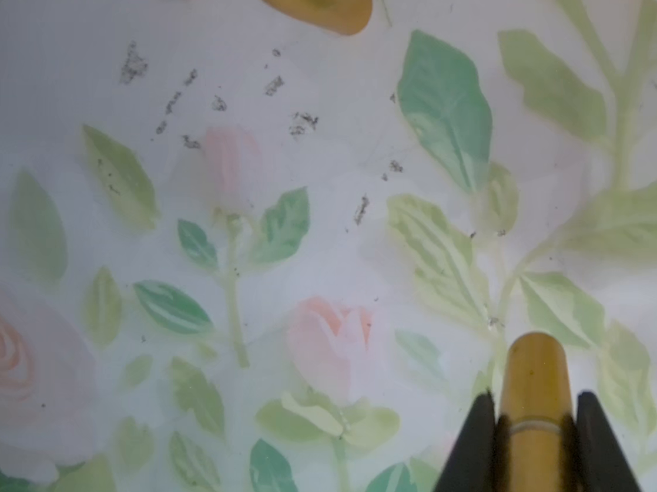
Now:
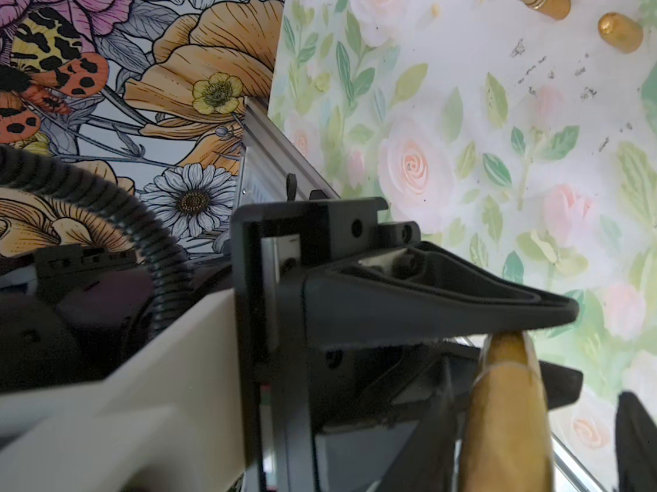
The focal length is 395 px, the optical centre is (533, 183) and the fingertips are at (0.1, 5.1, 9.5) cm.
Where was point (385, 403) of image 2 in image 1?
out of view
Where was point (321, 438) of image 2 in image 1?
out of view
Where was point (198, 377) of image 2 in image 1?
out of view
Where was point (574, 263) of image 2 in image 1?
[375, 425]
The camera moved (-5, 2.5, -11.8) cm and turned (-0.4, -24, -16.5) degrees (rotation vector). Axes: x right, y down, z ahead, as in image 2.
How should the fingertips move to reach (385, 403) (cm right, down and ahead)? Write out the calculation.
Same point in image 1: out of view, so can't triangulate
Depth ≈ 12.6 cm
Right of the camera ≈ -4.7 cm
Down from the camera ≈ 6.5 cm
From the fingertips = (right, down, depth) - fingertips = (-4.7, 6.5, 12.6) - (0.1, 5.1, 9.5) = (-4.8, 1.4, 3.1) cm
Between the fingers? no
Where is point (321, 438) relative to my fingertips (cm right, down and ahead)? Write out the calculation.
Same point in image 1: out of view, so can't triangulate
Depth ≈ 11.5 cm
Right of the camera ≈ -6.2 cm
Down from the camera ≈ 6.9 cm
From the fingertips = (right, down, depth) - fingertips = (-6.2, 6.9, 11.5) - (0.1, 5.1, 9.5) = (-6.3, 1.8, 2.0) cm
Between the fingers? no
